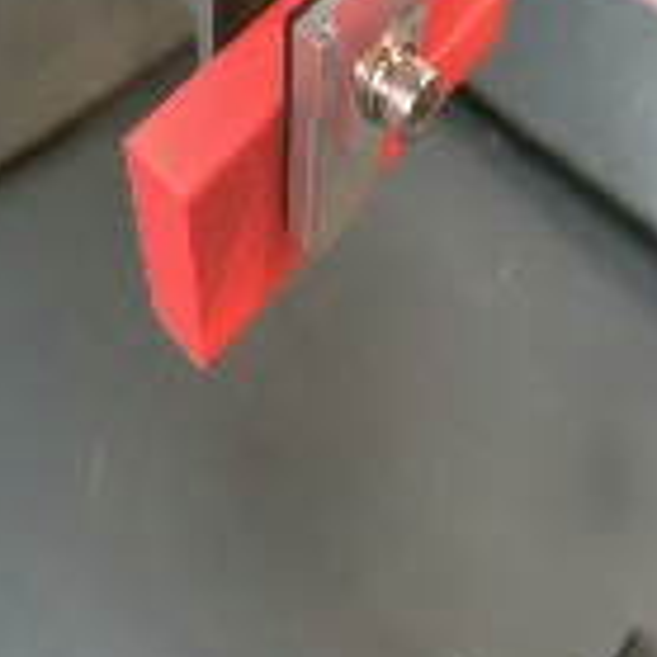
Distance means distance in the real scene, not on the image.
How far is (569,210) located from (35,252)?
0.184 metres

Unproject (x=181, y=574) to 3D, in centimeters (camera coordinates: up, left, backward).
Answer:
(-4.7, 3.7, -18.6)

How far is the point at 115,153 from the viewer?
0.255 meters

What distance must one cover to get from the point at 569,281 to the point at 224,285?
6.21 inches

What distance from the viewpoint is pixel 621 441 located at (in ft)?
0.738

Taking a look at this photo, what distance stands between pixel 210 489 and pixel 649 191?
0.165 metres

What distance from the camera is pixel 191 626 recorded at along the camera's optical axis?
0.591ft

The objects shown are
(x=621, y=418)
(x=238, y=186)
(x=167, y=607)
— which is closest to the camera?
(x=238, y=186)

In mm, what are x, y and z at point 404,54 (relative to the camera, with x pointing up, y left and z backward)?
(31, -11, -113)

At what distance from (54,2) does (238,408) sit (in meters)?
0.127

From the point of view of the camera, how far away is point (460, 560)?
19.9 centimetres

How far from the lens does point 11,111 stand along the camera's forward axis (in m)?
0.237

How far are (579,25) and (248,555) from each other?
18.2cm

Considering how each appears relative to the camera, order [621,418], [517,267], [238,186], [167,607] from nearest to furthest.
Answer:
[238,186] → [167,607] → [621,418] → [517,267]

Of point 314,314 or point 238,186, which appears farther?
point 314,314

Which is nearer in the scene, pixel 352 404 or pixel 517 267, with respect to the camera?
pixel 352 404

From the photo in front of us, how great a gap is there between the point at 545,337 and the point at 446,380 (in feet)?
0.120

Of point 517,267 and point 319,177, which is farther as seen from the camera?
point 517,267

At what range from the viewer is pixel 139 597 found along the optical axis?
0.594 feet

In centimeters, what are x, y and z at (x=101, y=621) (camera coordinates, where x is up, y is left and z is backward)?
(-5.4, 5.6, -17.7)

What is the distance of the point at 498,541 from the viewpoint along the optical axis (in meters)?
0.203

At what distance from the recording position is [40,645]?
172 millimetres

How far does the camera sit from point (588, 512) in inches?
8.34
